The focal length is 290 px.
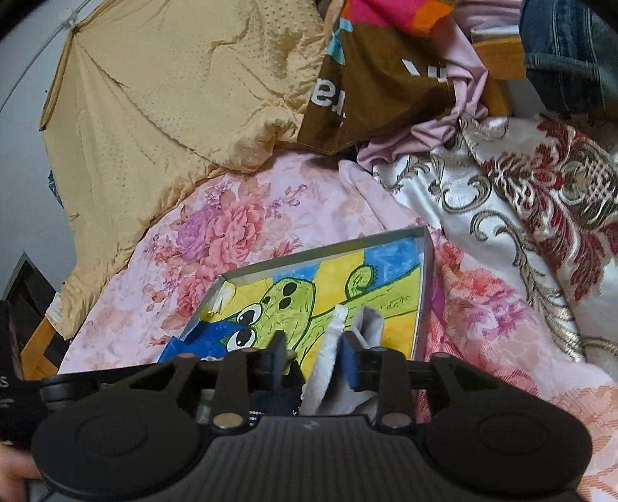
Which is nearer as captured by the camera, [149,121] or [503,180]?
[503,180]

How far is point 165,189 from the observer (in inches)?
24.87

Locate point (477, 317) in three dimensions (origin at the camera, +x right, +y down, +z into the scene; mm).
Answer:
(113, 34, 172)

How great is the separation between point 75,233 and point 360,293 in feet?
3.683

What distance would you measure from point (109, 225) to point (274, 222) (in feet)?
1.995

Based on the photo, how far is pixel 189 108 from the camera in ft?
2.227

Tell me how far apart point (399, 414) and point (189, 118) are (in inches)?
33.38

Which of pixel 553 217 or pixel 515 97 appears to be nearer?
pixel 553 217

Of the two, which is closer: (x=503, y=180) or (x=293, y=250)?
(x=503, y=180)

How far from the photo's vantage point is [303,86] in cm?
50.5

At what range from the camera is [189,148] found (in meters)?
0.659

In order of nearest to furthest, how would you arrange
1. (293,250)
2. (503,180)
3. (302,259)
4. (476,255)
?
(503,180), (476,255), (302,259), (293,250)

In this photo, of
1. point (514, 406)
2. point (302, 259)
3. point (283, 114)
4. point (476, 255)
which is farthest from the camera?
point (283, 114)

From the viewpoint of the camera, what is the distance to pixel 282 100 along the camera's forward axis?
609mm

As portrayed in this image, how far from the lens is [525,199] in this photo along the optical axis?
170 millimetres

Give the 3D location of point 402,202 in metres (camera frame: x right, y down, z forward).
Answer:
(0.118, -0.088, 0.363)

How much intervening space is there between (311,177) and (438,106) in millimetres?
285

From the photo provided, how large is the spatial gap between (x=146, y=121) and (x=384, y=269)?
856mm

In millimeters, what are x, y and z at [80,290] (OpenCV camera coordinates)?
(-701, 67, 652)

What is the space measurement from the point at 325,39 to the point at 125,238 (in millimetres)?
696

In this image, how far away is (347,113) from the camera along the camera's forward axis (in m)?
0.407

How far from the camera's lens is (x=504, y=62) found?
22.7cm

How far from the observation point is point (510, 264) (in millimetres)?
190
